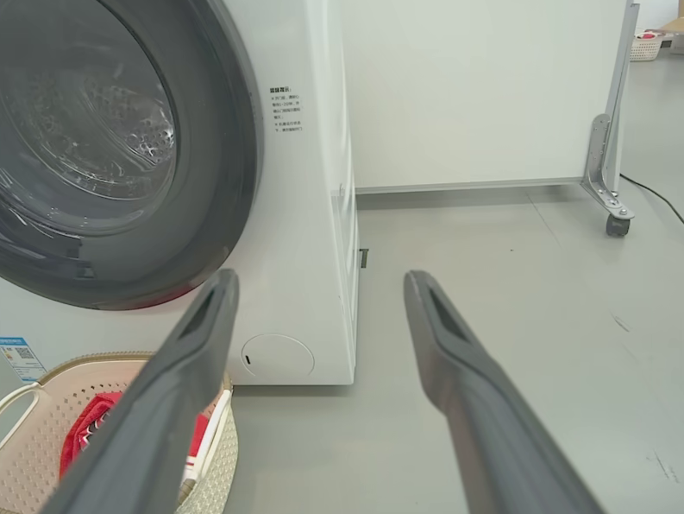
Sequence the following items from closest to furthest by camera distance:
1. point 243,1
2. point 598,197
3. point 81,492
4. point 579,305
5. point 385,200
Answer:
1. point 81,492
2. point 243,1
3. point 579,305
4. point 598,197
5. point 385,200

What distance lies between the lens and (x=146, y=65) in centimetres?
41.8

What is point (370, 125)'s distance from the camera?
3.568ft

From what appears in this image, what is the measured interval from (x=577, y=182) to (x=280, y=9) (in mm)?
986

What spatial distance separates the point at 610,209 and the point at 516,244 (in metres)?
0.220

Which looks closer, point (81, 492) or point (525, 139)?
point (81, 492)

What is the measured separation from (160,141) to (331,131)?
19.8 centimetres

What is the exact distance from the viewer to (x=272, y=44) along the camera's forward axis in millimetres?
413

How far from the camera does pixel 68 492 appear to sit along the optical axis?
0.050 meters

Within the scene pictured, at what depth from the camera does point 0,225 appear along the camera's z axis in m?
0.519

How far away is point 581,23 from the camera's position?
37.04 inches

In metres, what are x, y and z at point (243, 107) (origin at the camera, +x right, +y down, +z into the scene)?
(-0.095, -0.143, 0.406)

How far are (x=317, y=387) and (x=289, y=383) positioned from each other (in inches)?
2.28

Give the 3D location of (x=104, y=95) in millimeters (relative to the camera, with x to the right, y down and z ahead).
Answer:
(-263, -180, 453)

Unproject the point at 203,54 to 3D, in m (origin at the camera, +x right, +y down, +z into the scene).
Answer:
(-0.127, -0.184, 0.382)

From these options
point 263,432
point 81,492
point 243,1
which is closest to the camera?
point 81,492

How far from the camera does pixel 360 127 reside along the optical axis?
3.564 feet

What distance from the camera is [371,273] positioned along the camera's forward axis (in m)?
0.981

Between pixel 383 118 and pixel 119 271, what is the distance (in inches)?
30.40

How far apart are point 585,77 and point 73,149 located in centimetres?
103.7

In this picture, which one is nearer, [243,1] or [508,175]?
[243,1]

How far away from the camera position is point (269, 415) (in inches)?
25.88

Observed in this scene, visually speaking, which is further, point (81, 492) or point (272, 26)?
point (272, 26)
